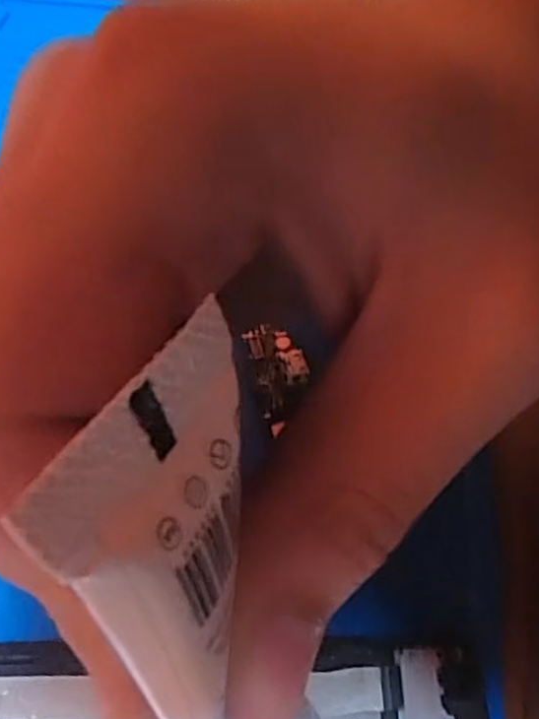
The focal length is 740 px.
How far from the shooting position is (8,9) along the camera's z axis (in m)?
0.298

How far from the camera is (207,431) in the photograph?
0.073 m

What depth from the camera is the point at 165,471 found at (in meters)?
0.068

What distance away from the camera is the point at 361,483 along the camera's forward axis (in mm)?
93

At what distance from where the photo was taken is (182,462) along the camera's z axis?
7.0cm

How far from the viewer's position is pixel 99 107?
0.337 feet

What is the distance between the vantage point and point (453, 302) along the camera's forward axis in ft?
0.323

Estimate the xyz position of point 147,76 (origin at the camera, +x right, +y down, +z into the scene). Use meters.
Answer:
(-0.017, -0.039, 0.102)

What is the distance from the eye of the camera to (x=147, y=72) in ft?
0.336

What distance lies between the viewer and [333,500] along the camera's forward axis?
0.092 m
